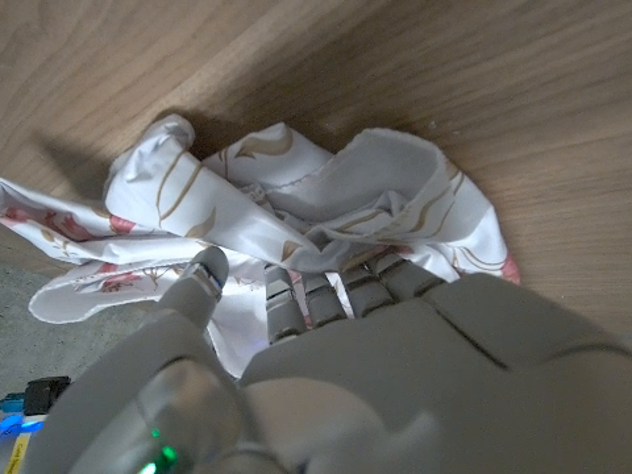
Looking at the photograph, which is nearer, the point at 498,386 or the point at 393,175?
the point at 498,386

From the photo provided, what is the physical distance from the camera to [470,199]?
0.124 metres

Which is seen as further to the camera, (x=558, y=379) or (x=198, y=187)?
(x=198, y=187)

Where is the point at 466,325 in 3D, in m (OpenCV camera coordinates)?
(0.031, 0.017, 0.064)

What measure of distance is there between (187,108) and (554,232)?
180mm

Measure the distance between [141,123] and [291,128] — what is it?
78 mm

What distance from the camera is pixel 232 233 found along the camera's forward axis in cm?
12.2

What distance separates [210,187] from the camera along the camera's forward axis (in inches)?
4.51

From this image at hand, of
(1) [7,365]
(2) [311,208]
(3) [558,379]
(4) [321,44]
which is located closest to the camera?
(3) [558,379]

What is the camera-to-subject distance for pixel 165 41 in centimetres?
10.5

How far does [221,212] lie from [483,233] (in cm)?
11.3

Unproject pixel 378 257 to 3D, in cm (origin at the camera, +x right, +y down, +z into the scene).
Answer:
(2.5, 0.8, 12.2)

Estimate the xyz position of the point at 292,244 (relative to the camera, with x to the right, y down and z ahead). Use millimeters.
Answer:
(-10, 3, 121)

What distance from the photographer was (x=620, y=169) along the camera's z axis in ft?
0.396

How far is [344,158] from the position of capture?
11.8 cm

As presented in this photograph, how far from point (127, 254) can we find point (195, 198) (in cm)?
7.5

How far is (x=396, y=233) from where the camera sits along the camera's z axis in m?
0.118

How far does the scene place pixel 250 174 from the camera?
12.3 cm

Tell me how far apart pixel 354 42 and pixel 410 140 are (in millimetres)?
36

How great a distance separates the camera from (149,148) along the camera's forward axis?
0.371 ft

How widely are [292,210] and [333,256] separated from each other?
0.026 m

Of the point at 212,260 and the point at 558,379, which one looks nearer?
the point at 558,379

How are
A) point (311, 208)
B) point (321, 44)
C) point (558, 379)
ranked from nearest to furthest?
1. point (558, 379)
2. point (321, 44)
3. point (311, 208)
